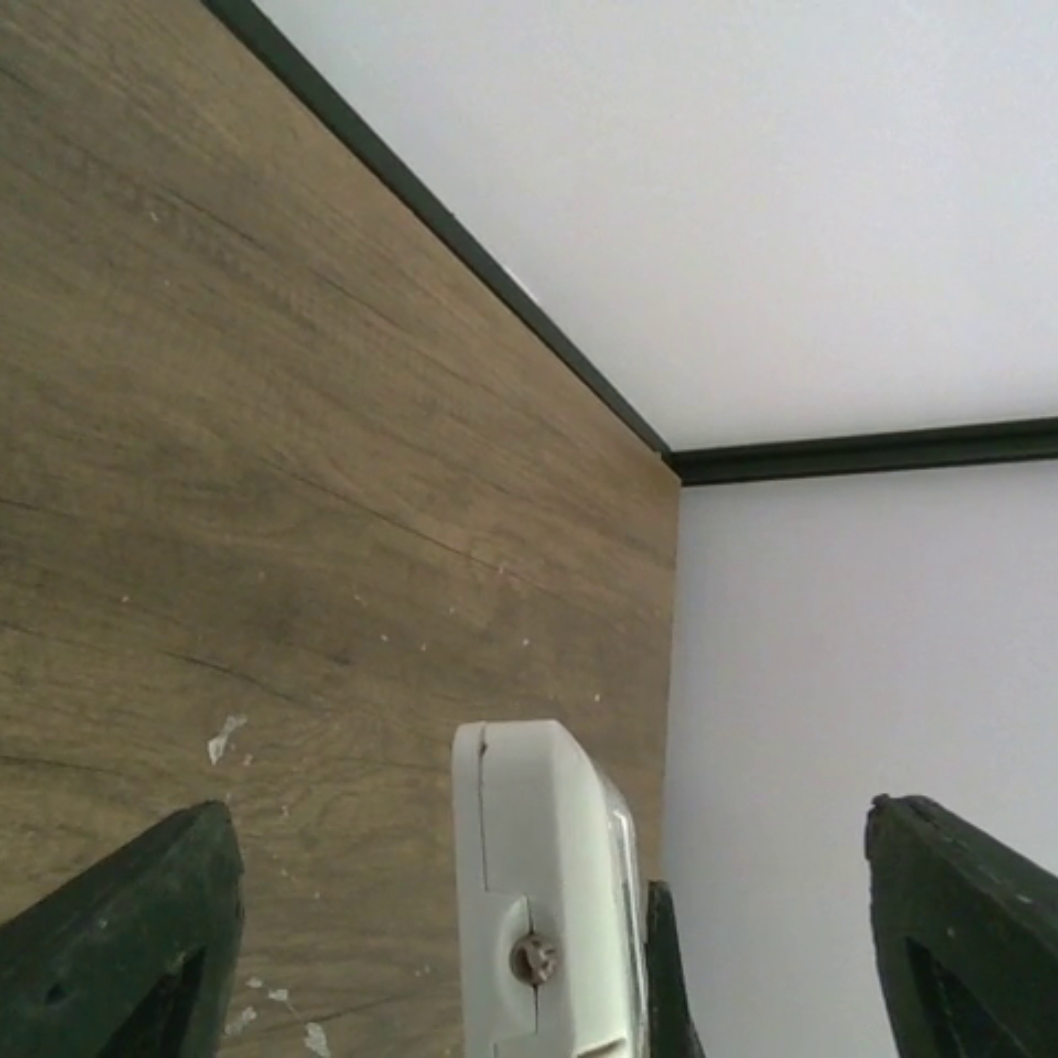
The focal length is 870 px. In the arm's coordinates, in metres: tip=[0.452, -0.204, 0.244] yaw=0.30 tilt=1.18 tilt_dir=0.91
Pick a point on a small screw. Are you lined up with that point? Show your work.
Small screw: pixel (534, 953)
Going straight down, the gripper lands at: (539, 849)
Gap right in the picture ~ -0.003 m
Gap up in the picture ~ -0.011 m
Picture right, in the arm's axes = (cos(yaw), sin(yaw)) = (cos(0.30), sin(0.30)) = (0.955, 0.296)
Picture up, in the arm's axes = (-sin(yaw), cos(yaw)) = (-0.296, 0.955)
Move = gap right * picture right + gap up * picture up = -0.003 * (0.955, 0.296) + (-0.011) * (-0.296, 0.955) = (0.000, -0.011) m
Goal = tip + move = (0.452, -0.204) + (0.000, -0.011) = (0.452, -0.215) m
Length of the move = sqrt(0.000**2 + (-0.011)**2) = 0.011 m
Lined up (within 0.02 m)? 0.011 < 0.02, so yes
